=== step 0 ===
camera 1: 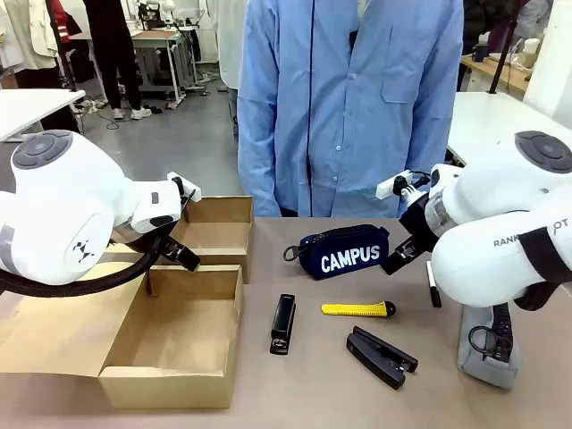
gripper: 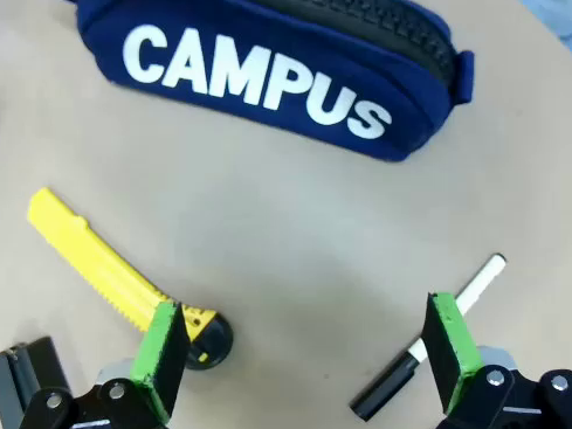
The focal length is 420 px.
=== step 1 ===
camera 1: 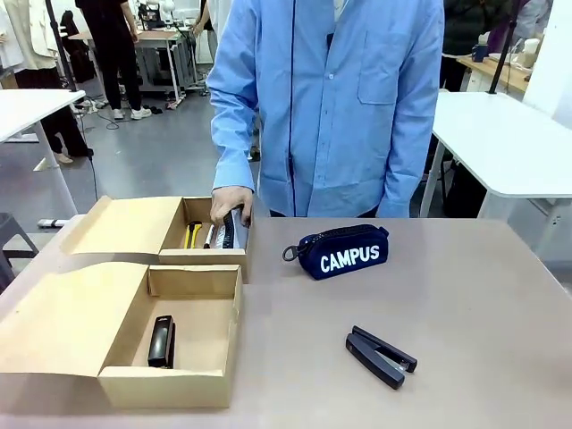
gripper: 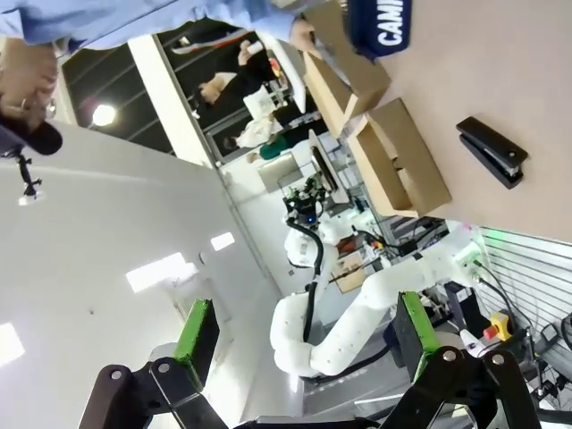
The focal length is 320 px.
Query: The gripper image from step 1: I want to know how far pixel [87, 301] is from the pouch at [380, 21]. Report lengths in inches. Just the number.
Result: 81.6
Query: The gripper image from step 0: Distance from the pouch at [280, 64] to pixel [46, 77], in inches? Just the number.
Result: 6.0
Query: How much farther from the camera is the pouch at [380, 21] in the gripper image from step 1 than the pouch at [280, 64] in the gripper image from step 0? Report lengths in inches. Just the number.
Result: 8.1
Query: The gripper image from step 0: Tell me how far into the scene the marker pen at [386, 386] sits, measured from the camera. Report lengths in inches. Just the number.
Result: 9.6
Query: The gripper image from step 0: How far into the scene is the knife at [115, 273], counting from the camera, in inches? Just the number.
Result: 8.9
